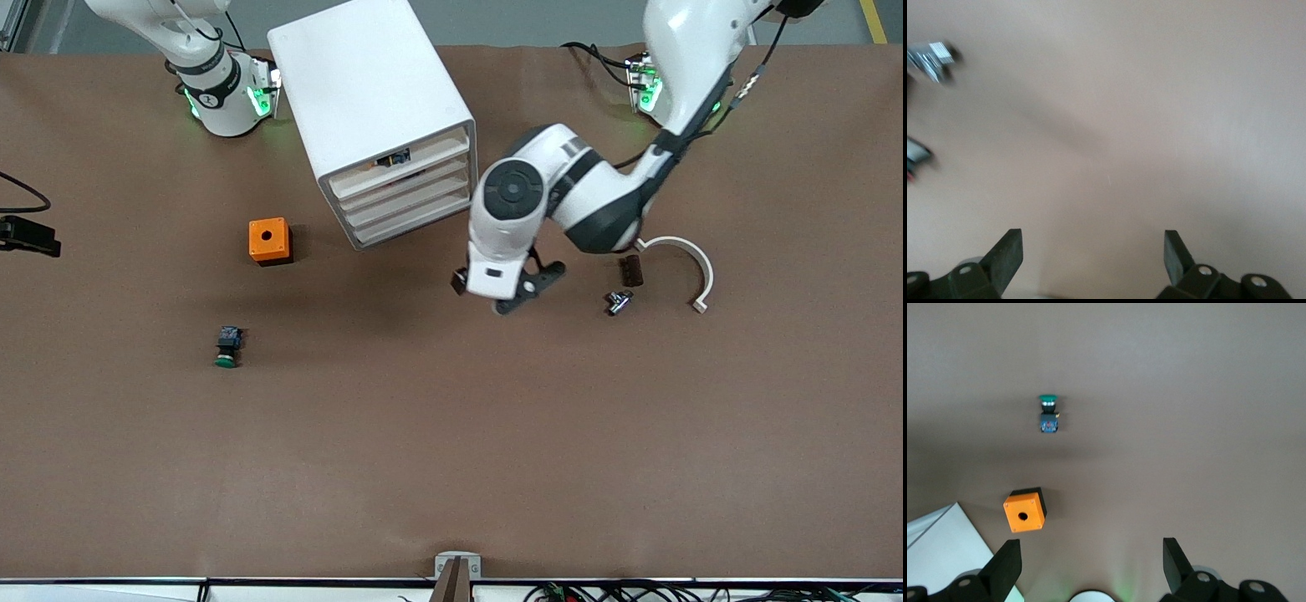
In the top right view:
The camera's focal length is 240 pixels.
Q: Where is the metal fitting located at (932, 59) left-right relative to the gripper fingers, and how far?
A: Close to 19.8 cm to the left.
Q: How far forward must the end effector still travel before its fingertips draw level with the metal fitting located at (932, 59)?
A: 13.3 cm or so.
